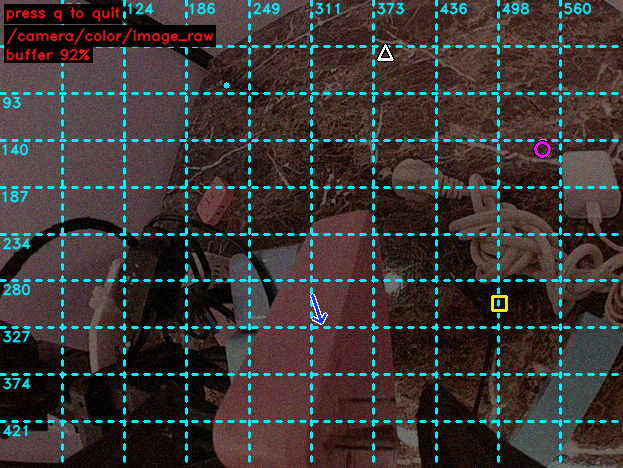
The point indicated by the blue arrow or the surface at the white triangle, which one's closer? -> Closer: the point indicated by the blue arrow
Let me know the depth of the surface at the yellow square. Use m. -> Roughly 0.218 m.
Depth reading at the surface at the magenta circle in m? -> I'd say 0.219 m.
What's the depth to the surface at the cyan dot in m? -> I'd say 0.604 m.
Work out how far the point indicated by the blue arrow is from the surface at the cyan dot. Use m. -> Around 0.614 m.
